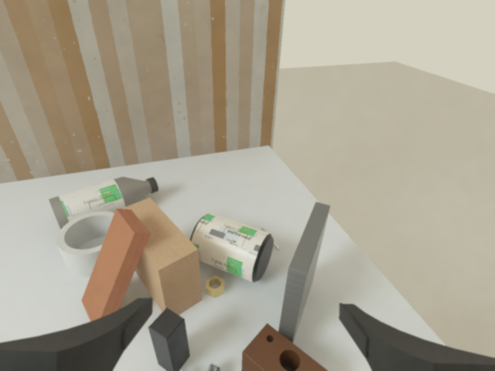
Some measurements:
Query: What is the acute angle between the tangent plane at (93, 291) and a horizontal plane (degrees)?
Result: Approximately 59 deg
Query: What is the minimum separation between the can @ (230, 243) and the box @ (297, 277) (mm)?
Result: Approximately 52 mm
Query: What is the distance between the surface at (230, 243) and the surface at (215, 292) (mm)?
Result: Approximately 72 mm
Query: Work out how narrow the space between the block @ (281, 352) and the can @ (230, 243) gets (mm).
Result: Approximately 74 mm
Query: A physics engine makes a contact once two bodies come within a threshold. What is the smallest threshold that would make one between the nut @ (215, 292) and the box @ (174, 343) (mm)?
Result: Approximately 79 mm
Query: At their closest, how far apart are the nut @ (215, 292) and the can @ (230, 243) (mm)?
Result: Approximately 11 mm
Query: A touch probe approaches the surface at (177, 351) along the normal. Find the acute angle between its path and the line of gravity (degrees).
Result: Approximately 90 deg
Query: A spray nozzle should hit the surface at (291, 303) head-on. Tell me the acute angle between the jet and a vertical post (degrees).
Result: Approximately 90 deg
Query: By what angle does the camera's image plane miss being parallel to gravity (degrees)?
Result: Approximately 35 deg
